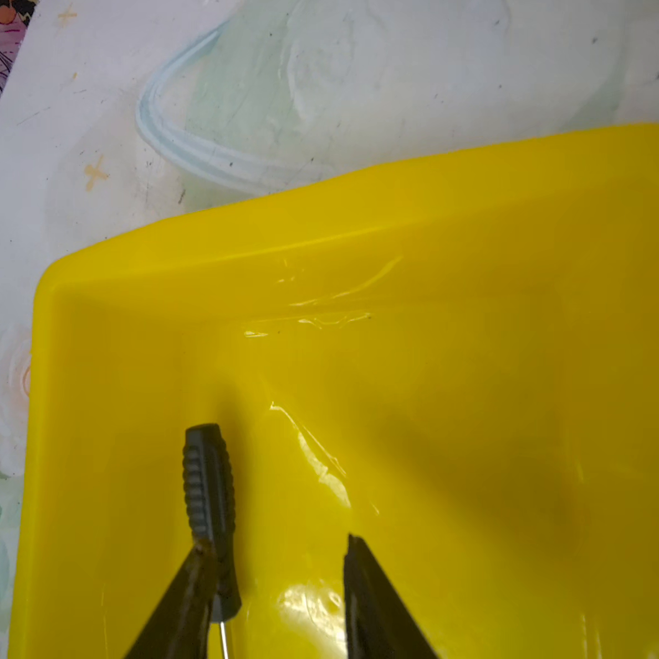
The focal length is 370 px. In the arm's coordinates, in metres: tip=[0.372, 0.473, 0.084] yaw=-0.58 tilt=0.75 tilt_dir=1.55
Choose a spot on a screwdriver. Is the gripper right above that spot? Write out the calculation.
Screwdriver: pixel (208, 473)
Spot straight below the gripper: (346, 492)
Error right in the image ≈ -0.050 m
Error up in the image ≈ 0.008 m
Image right, in the arm's axes = (cos(yaw), sin(yaw)) = (cos(-0.58), sin(-0.58)) = (0.836, -0.548)
Image up, in the arm's axes = (-sin(yaw), cos(yaw)) = (0.548, 0.836)
Move = error right × image right + error up × image up = -0.050 × (0.836, -0.548) + 0.008 × (0.548, 0.836) = (-0.037, 0.034) m
New position = tip + move = (0.372, 0.473) + (-0.037, 0.034) = (0.335, 0.507) m
Length of the move = √((-0.037)² + 0.034²) = 0.050 m
Lined up (within 0.02 m)? 0.050 ≥ 0.02, so no
